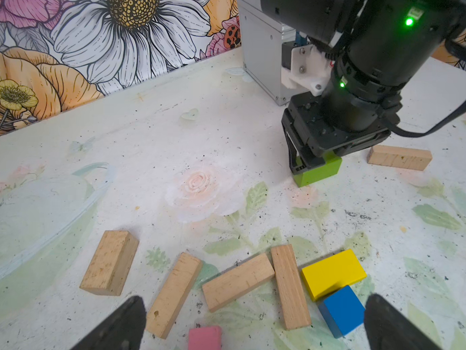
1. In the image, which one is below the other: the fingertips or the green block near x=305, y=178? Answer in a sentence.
The fingertips appear below the green block near x=305, y=178 in the image.
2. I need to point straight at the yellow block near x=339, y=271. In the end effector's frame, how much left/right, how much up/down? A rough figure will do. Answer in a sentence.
The sideways and vertical offset from the gripper's axis to the yellow block near x=339, y=271 is 3 in right and 4 in down.
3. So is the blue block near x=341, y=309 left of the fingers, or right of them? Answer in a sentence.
Measured against the claw, the blue block near x=341, y=309 lies right.
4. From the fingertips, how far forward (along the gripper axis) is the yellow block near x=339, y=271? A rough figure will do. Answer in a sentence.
The yellow block near x=339, y=271 lies ahead of the gripper tips, along the gripper axis, by 4 in.
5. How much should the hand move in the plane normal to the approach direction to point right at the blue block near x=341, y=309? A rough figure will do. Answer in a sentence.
To center the blue block near x=341, y=309 on the tool axis, the gripper moves 3 in right and 4 in down.
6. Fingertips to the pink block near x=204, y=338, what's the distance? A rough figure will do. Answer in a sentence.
From the end effector fingertips to the pink block near x=204, y=338 it is 6 in.
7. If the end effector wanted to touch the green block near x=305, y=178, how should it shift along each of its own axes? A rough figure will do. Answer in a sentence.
The fingertips will meet the green block near x=305, y=178 after a gripper-frame move of 3 in right, 2 in down and 8 in forward.
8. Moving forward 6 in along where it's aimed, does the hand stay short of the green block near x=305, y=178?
yes
